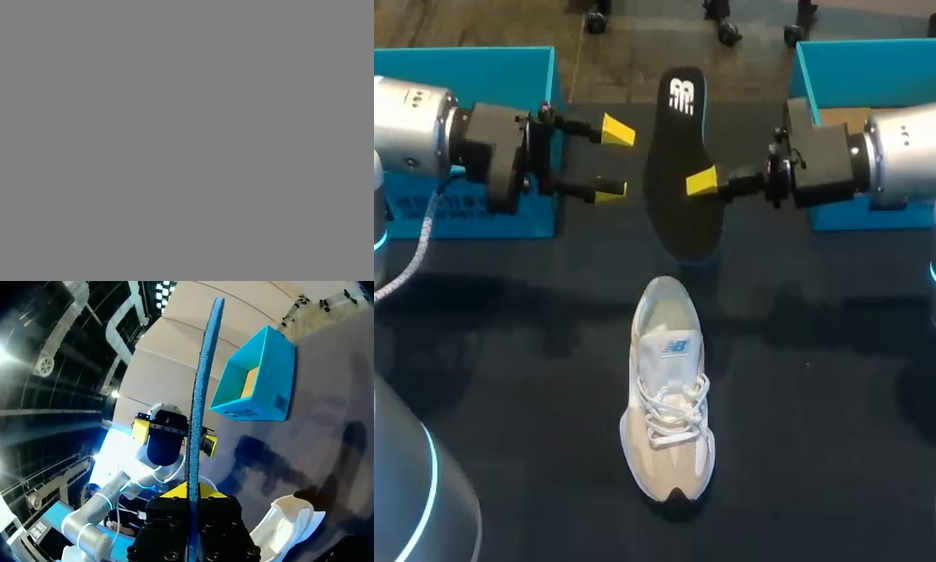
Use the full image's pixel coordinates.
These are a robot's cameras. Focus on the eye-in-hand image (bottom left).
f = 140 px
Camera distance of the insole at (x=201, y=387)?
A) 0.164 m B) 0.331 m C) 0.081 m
C

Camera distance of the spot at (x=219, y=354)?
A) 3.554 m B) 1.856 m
B

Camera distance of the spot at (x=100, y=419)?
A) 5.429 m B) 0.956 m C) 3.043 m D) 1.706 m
A

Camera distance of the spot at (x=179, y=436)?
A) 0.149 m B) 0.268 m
B

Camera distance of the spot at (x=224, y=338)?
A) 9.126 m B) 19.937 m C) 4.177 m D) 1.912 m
D

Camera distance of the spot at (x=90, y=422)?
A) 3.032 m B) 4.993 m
B

